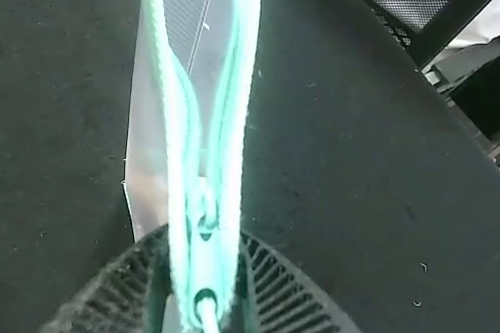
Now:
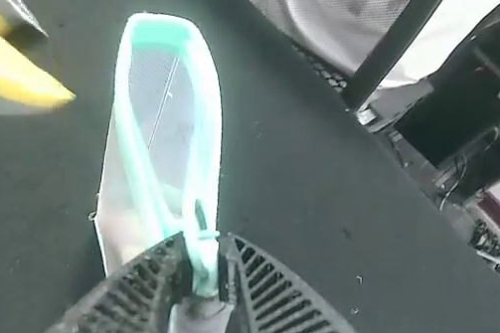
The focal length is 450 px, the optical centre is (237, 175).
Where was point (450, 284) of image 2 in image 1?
out of view
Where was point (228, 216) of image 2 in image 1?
[276, 186]
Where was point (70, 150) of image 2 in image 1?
[101, 103]
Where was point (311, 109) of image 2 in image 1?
[375, 64]
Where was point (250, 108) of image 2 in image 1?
[305, 61]
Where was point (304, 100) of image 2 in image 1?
[368, 53]
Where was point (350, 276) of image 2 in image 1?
[412, 262]
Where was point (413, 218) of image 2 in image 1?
[486, 196]
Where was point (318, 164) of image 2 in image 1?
[381, 129]
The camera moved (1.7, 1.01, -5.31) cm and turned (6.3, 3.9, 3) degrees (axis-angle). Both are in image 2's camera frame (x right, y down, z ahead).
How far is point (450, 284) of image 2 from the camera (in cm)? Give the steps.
In image 1: out of view, so can't triangulate
Estimated depth ~ 46.1 cm
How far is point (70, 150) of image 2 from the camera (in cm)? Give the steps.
In image 1: (101, 103)
Lens distortion: small
Without the rotation = (101, 103) rotated by (-6.3, -3.9, -3) degrees = (66, 160)
Shift in y = 160 - 150 = 10 px
Pixels from centre = 160 - 175 = -15 px
Depth = (focal length * move down - pixels from centre * move ahead) / shift = (450 * 1.01 - (-15) * (-5.31)) / 10 = (454.5 - 79.65) / 10 = 374.85 / 10 = 37.5 cm
